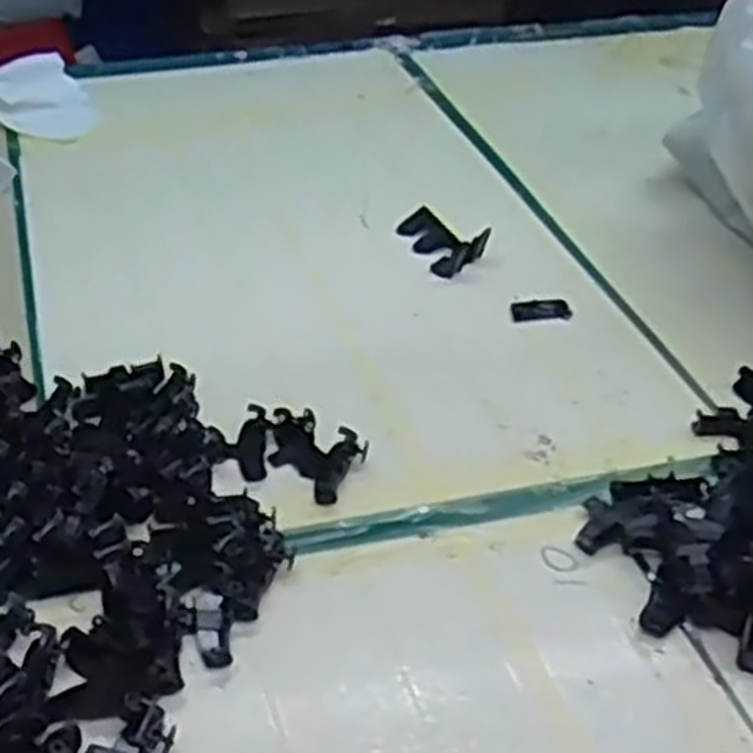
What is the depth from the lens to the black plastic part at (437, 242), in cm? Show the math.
Edges: (397, 226), (482, 255)
True size across the view ~ 5.4 cm
Apparent size = sqrt((482 - 397)**2 + (255 - 226)**2) = 90 px
Focal length ~ 1030 px
Depth = focal length * true size / apparent size = 1030 * 5.4 / 90 = 61.8 cm
